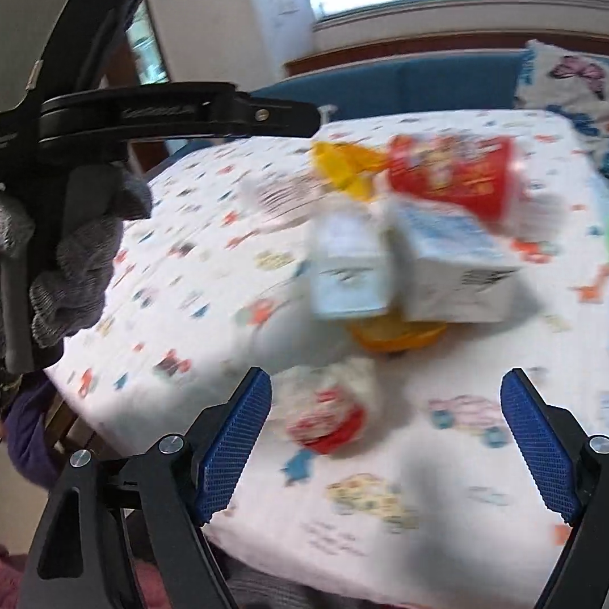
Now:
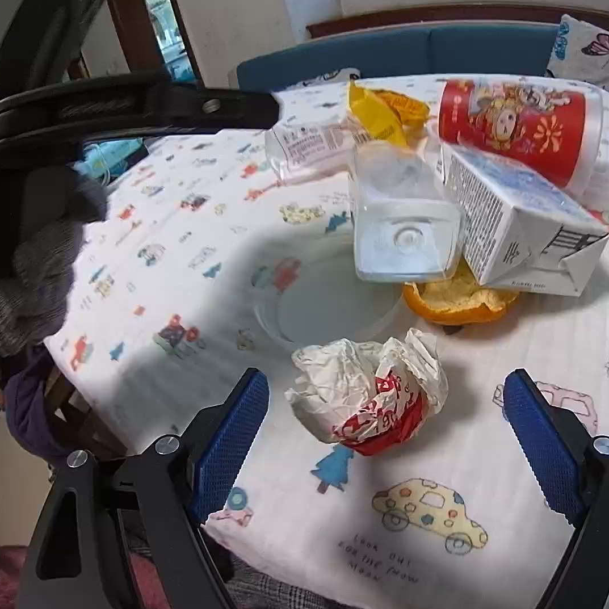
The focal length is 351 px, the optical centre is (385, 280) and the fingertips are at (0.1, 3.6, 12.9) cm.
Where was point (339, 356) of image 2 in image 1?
[291, 377]
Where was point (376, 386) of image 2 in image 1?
[318, 397]
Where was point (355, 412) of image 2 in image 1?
[304, 416]
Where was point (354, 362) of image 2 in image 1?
[302, 381]
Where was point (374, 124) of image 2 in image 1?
[336, 175]
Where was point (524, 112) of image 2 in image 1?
[457, 162]
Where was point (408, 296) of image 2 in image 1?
[354, 329]
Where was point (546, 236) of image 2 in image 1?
[456, 277]
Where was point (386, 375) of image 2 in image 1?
[327, 389]
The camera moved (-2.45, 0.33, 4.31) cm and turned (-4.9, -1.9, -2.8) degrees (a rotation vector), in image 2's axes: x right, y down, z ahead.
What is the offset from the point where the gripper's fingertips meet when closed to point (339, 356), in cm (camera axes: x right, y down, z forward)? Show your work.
In image 1: (291, 377)
Lens distortion: too large to triangulate
Estimated depth ≈ 12.4 cm
Right of the camera = (x - centre x) * depth / focal length = (339 - 385) * 12.4 / 351 = -1.6 cm
Down from the camera = (y - centre y) * depth / focal length = (356 - 280) * 12.4 / 351 = 2.7 cm
From the fingertips = (right, down, depth) - fingertips = (-1.6, 2.7, 12.4) - (0.1, 3.6, 12.9) = (-1.7, -0.9, -0.5) cm
Between the fingers? yes
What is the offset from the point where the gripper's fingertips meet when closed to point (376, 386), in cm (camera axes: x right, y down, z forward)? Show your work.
In image 1: (318, 397)
Lens distortion: too large to triangulate
Estimated depth ≈ 11.8 cm
Right of the camera = (x - centre x) * depth / focal length = (376 - 385) * 11.8 / 351 = -0.3 cm
Down from the camera = (y - centre y) * depth / focal length = (386 - 280) * 11.8 / 351 = 3.6 cm
From the fingertips = (right, down, depth) - fingertips = (-0.3, 3.6, 11.8) - (0.1, 3.6, 12.9) = (-0.4, 0.0, -1.1) cm
Between the fingers? yes
